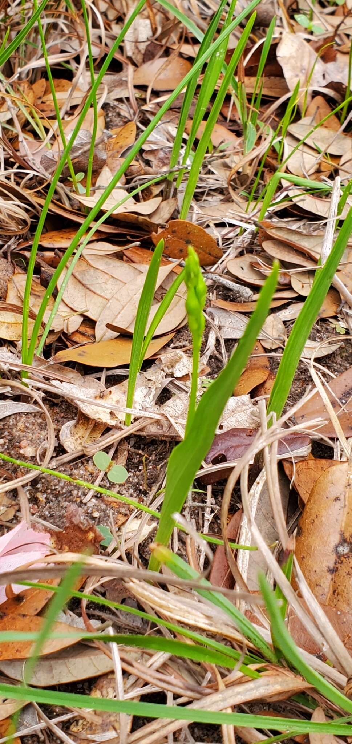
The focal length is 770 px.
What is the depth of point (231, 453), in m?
0.310
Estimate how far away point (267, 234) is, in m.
0.402
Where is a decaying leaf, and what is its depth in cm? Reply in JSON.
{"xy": [109, 351], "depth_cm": 34.4}
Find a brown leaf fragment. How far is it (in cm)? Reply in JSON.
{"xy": [220, 556], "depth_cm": 28.7}
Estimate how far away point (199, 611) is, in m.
0.253
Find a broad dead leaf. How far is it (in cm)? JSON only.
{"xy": [187, 238], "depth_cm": 38.5}
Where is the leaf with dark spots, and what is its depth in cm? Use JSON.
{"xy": [240, 445], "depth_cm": 31.1}
